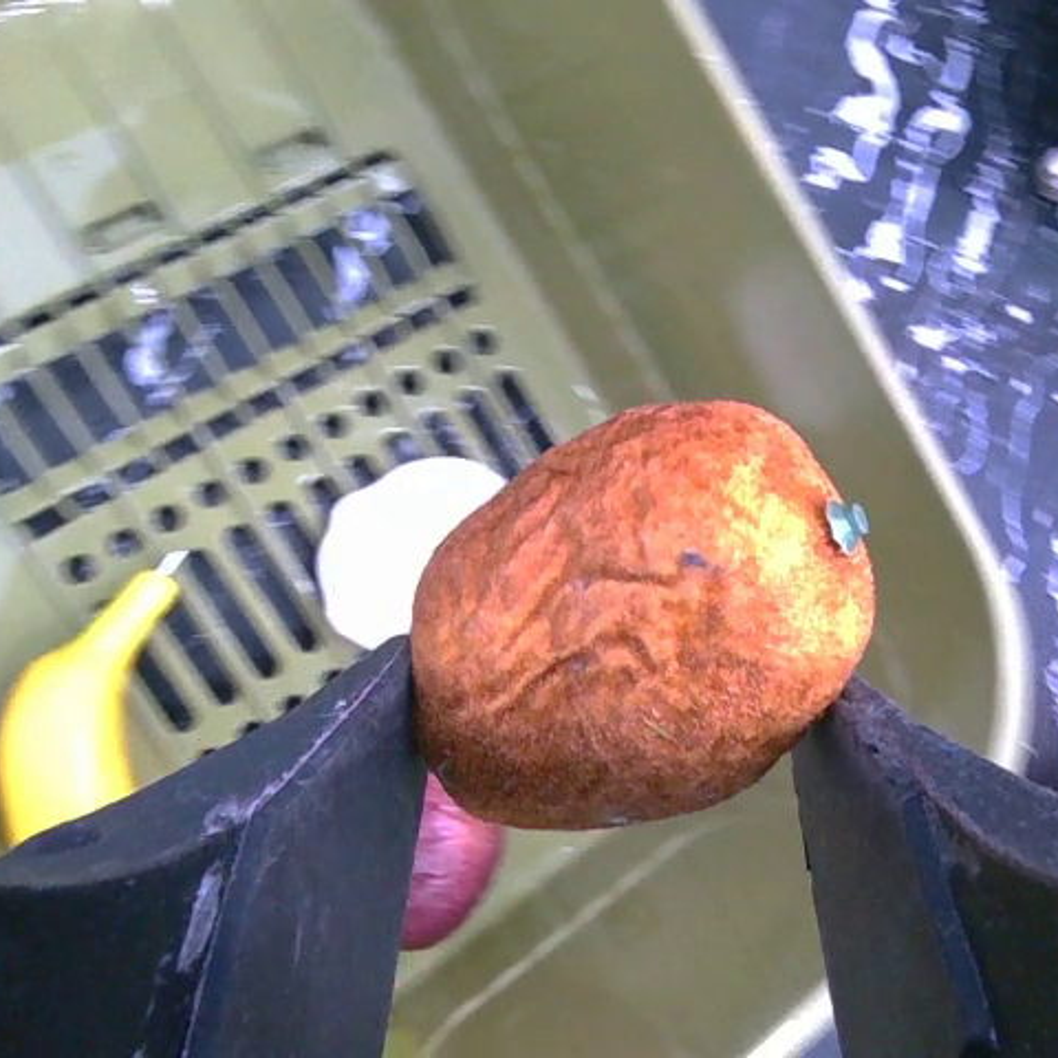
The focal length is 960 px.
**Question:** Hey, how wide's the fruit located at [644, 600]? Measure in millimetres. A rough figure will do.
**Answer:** Approx. 64 mm

